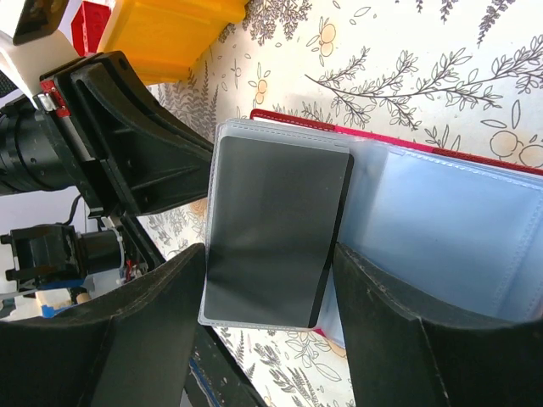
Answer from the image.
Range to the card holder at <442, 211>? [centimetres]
Maybe 12.7 cm.
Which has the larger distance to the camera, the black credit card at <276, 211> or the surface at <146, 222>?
That would be the surface at <146, 222>.
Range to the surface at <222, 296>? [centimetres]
Its depth is about 14.9 cm.
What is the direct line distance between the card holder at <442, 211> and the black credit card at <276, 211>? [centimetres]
That's roughly 6.5 cm.
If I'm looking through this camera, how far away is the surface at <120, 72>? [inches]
About 8.2 in.
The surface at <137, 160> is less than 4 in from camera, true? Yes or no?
No.
